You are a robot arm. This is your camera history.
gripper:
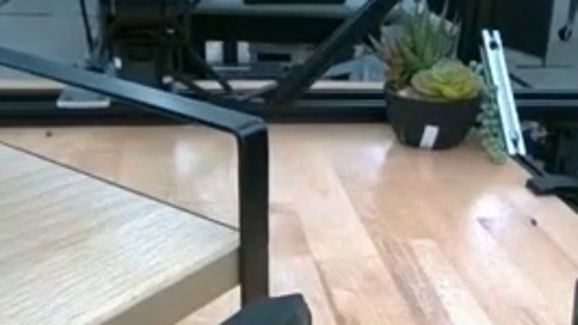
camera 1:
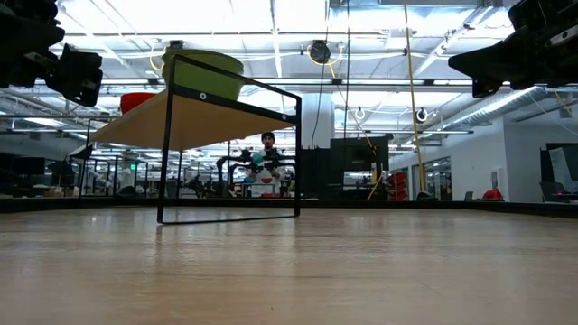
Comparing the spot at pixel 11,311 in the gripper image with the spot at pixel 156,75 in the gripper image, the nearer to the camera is the spot at pixel 11,311 in the gripper image.
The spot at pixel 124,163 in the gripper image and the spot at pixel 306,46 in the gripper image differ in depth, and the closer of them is the spot at pixel 124,163 in the gripper image.
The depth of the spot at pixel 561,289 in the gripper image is 44.8 centimetres.
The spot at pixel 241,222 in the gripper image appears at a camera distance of 18.9 centimetres.
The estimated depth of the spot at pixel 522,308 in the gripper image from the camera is 42.9 centimetres.
